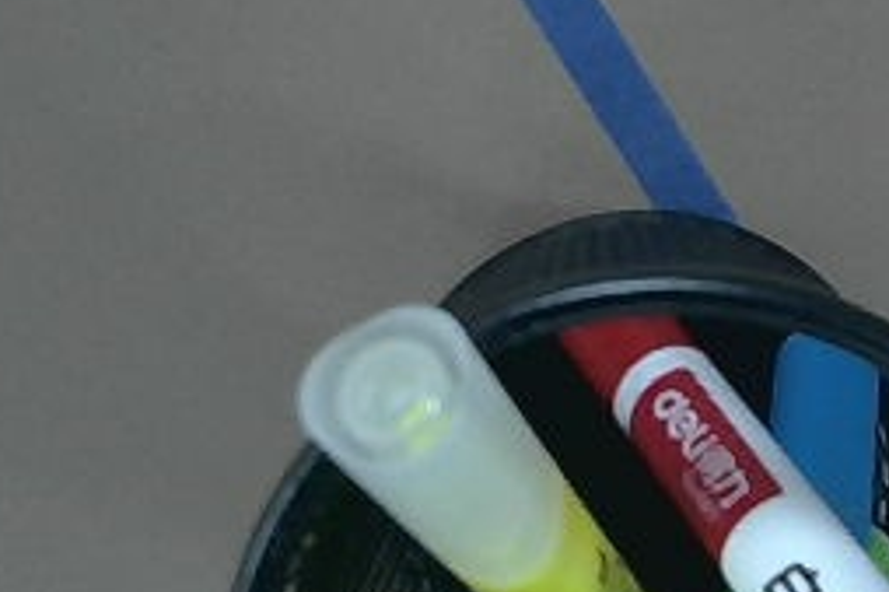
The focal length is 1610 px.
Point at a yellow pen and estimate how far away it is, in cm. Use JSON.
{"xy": [404, 408], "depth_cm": 13.9}
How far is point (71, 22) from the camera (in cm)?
24.5
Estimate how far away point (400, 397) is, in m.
0.14
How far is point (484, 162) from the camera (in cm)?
24.9
